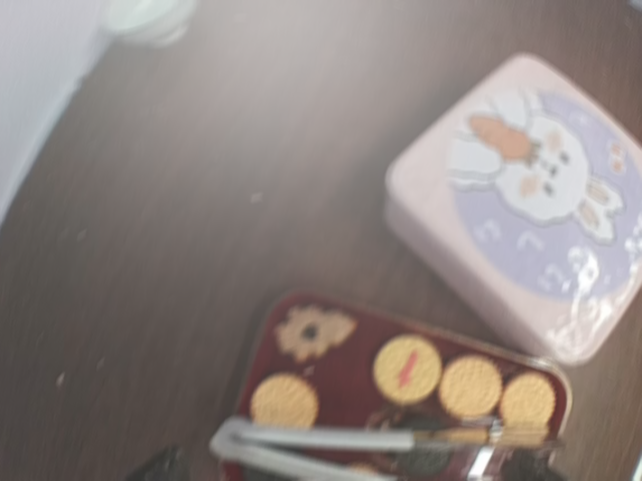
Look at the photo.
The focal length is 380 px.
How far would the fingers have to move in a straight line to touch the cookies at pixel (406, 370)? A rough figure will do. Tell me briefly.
I estimate 7 inches.

